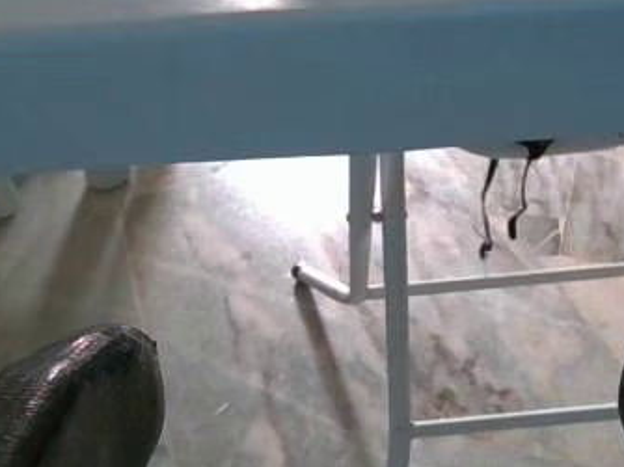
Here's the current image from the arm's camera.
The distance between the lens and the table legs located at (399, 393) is 80.2cm.
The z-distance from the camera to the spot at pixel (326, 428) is 99.1cm.
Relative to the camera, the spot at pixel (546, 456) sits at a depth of 92.5cm.
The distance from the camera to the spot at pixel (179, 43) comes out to 20.5cm.
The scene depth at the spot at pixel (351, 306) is 115.7cm.
